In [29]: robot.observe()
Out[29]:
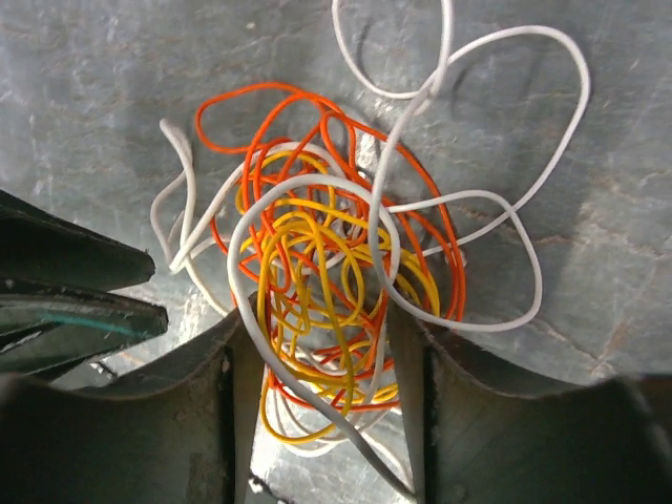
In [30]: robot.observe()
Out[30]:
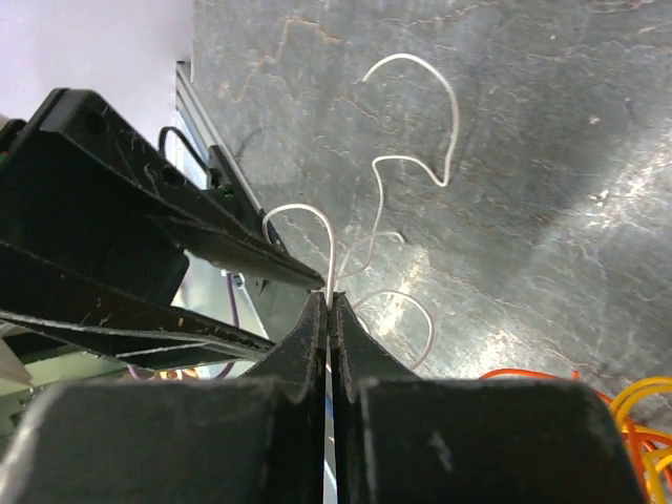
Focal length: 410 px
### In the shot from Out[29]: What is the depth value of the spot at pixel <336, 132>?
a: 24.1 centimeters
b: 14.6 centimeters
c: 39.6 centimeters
b

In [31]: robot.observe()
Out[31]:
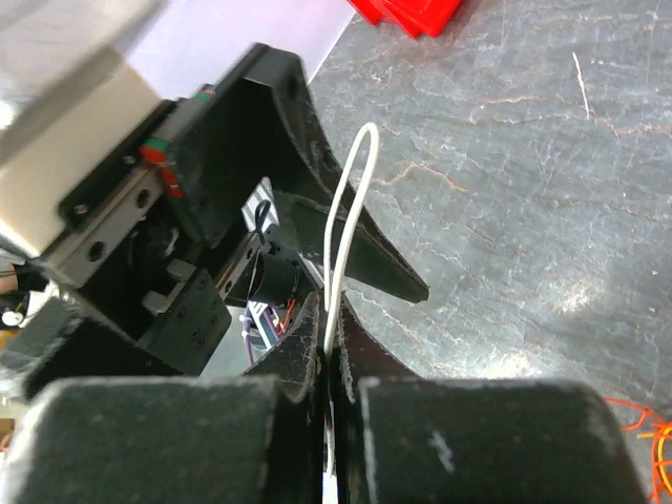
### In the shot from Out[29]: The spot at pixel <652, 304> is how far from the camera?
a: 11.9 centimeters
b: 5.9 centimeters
a

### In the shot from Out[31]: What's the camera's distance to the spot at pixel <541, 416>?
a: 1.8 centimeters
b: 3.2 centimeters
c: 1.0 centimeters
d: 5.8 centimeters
b

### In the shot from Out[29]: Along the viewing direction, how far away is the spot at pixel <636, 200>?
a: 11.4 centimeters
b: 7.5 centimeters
a

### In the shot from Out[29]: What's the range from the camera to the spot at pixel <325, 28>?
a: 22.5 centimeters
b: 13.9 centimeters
b

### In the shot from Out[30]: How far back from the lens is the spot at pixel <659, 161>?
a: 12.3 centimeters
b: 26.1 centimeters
a

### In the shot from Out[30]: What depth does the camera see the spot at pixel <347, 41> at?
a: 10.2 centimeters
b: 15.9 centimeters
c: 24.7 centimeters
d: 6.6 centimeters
c

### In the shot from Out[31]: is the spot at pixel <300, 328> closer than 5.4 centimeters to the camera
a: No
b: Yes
a

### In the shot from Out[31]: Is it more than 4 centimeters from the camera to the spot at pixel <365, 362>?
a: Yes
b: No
a

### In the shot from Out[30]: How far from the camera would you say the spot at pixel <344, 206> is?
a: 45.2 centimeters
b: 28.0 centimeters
b

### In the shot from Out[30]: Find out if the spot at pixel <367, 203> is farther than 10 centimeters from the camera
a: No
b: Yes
b

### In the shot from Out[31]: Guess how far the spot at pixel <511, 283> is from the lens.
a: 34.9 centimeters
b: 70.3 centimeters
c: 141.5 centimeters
a

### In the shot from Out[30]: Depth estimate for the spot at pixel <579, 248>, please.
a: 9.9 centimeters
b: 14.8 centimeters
b

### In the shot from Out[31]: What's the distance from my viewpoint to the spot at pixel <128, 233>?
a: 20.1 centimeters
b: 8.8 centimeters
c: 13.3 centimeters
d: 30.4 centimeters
c

